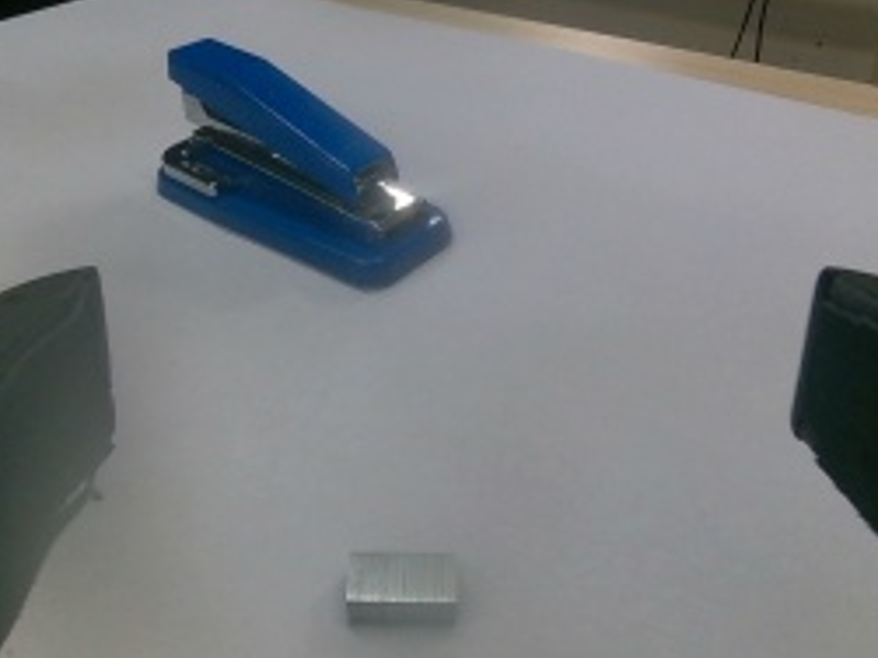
The width across the stapler near (281,169) works out to 5.6 centimeters.
